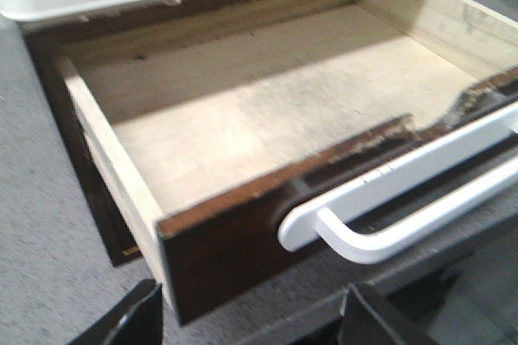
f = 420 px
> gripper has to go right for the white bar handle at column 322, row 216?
Yes.
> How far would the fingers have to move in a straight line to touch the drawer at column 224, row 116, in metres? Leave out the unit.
0.227
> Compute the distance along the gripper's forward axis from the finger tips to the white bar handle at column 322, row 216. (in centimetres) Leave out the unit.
8.9
